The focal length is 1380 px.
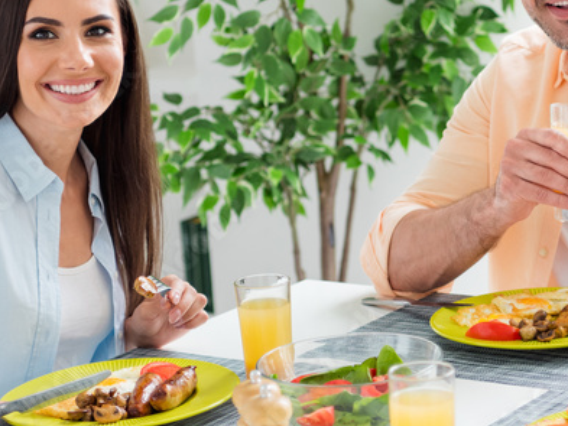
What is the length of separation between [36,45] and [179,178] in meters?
1.20

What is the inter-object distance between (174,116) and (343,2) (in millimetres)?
541

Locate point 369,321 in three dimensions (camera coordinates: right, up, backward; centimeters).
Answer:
(13, -16, -205)

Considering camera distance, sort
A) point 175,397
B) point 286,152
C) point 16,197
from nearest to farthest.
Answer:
point 175,397 < point 16,197 < point 286,152

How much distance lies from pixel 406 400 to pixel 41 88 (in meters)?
0.98

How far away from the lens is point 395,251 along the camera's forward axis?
218 cm

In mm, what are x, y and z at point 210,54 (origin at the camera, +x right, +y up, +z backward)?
(-190, 413, -3589)

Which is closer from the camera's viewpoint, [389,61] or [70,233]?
[70,233]

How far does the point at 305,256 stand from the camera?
3.65 meters

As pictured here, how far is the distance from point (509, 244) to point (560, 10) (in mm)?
401

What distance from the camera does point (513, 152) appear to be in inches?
77.3

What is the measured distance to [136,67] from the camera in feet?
7.31

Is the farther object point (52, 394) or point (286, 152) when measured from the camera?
point (286, 152)

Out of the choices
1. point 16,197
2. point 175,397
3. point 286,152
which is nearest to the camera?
point 175,397

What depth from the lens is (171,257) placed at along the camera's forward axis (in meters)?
4.01

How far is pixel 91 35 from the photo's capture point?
6.94 ft

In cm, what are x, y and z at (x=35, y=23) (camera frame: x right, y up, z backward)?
(-37, 28, -208)

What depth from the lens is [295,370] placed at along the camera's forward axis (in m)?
1.70

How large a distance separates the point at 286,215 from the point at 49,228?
1484mm

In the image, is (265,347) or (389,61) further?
(389,61)

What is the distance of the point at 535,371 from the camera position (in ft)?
5.75

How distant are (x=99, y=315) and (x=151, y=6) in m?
1.96

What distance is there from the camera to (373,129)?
321cm
